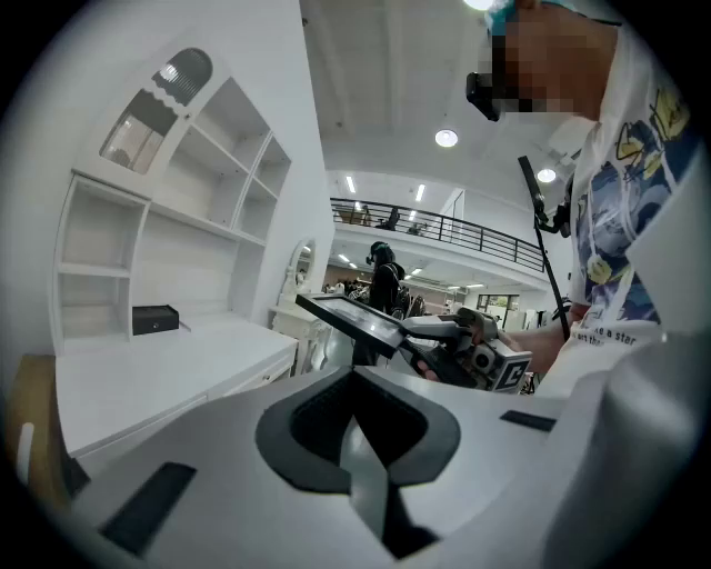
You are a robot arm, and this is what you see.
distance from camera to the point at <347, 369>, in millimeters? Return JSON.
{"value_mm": 97}
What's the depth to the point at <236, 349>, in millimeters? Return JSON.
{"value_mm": 652}
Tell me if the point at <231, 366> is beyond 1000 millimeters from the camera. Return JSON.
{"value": false}
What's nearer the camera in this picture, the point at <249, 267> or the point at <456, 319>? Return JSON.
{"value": "point at <456, 319>"}
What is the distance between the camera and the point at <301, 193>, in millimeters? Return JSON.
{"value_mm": 1514}
